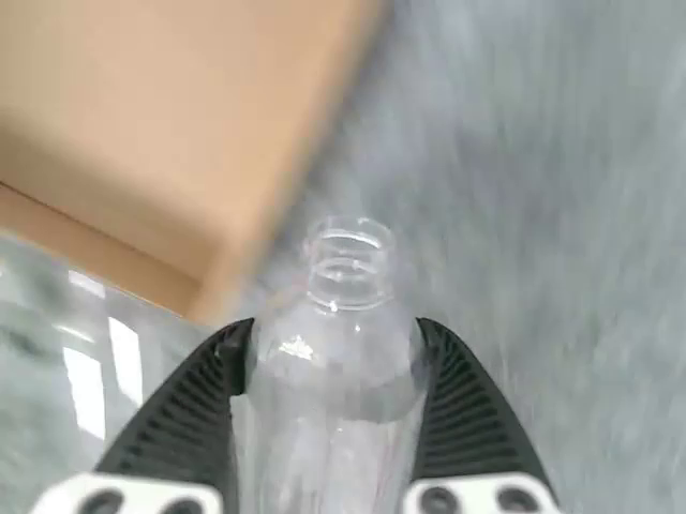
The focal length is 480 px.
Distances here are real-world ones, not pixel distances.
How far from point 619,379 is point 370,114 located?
0.188 meters

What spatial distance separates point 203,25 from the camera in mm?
209

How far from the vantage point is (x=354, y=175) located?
0.224 metres

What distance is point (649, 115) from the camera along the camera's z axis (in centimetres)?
23.4

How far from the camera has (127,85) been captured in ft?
0.687

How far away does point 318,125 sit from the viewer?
0.722 feet

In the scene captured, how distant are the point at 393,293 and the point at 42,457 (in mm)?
181

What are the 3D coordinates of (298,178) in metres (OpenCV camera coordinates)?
(-0.025, -0.037, 0.222)

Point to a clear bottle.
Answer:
(345, 281)

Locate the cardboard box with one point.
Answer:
(162,107)

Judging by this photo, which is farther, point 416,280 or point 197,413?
point 416,280

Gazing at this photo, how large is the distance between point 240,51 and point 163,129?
0.157 feet

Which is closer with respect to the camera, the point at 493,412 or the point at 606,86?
the point at 493,412

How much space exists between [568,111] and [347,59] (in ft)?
0.351

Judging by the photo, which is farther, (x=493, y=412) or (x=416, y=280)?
(x=416, y=280)

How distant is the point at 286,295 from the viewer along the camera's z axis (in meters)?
0.229

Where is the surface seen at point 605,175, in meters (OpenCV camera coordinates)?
(0.123, -0.040, 0.237)

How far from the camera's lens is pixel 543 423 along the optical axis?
0.254 metres

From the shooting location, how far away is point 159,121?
213mm
